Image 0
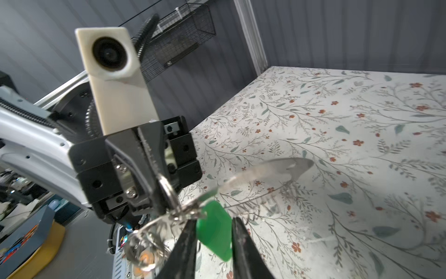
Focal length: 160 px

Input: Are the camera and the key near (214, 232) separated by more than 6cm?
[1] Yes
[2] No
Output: [1] Yes
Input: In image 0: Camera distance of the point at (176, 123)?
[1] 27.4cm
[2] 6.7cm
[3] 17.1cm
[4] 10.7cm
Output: [3] 17.1cm
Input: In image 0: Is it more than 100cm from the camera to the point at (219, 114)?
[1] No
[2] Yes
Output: [1] No
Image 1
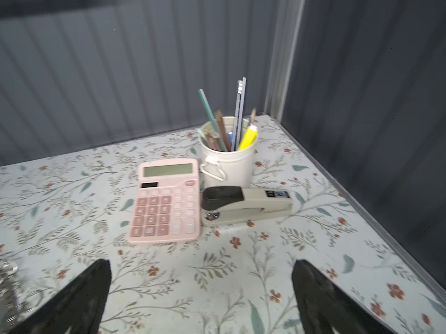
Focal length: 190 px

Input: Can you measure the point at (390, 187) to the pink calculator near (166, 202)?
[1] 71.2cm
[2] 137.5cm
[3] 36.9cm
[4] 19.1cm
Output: [3] 36.9cm
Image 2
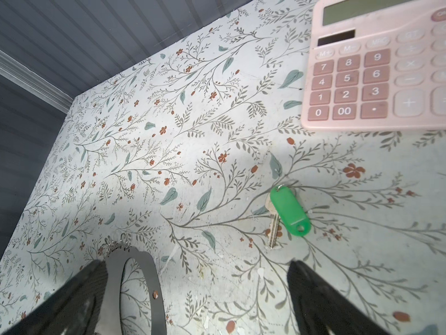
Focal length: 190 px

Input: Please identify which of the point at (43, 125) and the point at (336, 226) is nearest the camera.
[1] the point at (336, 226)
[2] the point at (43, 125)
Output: [1] the point at (336, 226)
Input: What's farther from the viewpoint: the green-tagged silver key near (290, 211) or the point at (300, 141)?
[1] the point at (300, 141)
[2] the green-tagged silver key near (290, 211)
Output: [1] the point at (300, 141)
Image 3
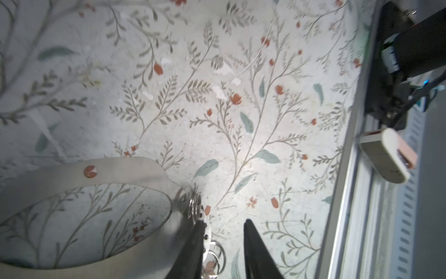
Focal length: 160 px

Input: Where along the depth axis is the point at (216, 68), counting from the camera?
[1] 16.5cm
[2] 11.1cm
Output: [1] 16.5cm
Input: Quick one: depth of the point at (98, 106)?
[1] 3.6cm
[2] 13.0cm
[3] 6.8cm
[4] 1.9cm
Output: [2] 13.0cm
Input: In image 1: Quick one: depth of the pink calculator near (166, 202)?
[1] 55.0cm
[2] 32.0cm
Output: [2] 32.0cm
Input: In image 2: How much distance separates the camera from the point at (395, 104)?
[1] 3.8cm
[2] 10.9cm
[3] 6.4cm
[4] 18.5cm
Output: [4] 18.5cm
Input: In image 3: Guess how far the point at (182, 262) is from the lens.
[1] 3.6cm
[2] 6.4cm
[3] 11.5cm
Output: [2] 6.4cm
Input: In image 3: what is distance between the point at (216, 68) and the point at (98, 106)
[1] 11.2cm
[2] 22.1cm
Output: [1] 11.2cm
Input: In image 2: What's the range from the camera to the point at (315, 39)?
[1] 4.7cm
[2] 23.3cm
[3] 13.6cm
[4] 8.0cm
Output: [2] 23.3cm
